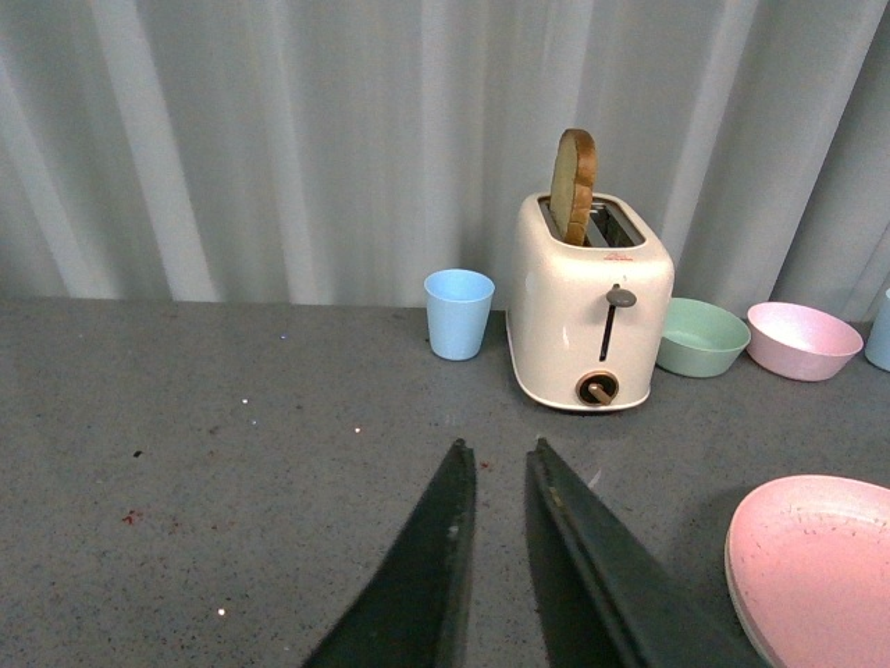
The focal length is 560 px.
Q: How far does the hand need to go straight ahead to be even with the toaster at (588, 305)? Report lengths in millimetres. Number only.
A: 355
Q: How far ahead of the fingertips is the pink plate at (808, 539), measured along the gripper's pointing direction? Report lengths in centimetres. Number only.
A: 20.8
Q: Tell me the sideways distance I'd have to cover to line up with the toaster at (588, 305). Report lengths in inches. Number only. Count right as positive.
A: 4.6
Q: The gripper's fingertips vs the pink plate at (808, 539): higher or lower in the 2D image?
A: Higher
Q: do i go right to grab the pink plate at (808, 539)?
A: Yes
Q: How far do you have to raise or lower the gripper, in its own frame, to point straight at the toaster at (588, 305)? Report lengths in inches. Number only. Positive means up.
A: -5.7
